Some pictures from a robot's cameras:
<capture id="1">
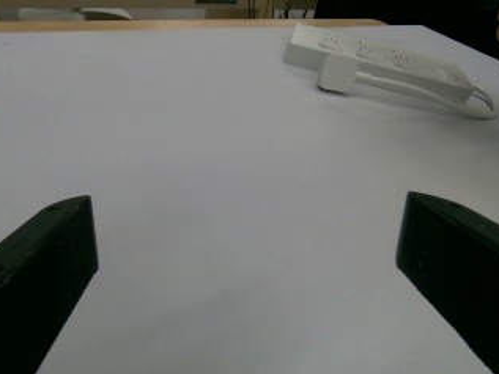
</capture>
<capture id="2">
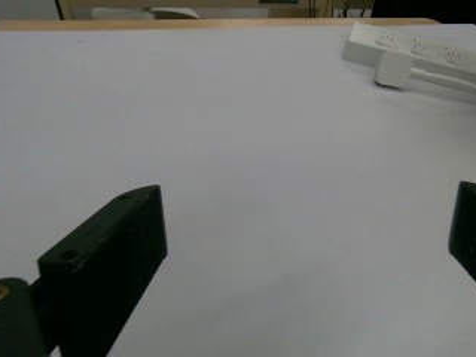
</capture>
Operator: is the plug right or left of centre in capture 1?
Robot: right
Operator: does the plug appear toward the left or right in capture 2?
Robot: right
